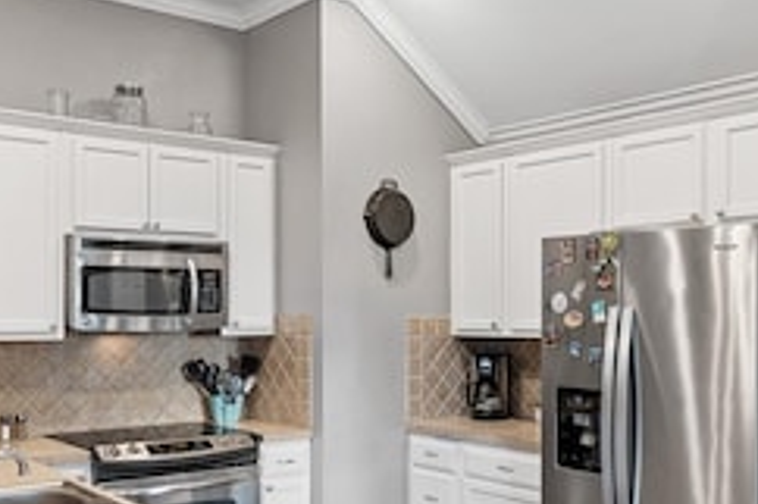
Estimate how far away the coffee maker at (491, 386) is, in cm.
486.7
